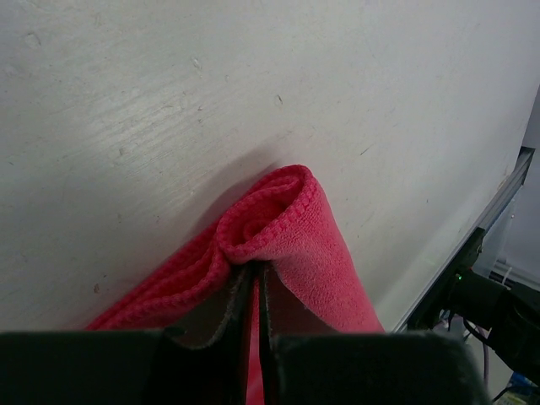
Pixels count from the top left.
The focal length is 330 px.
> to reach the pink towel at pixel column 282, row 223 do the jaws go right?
Yes.
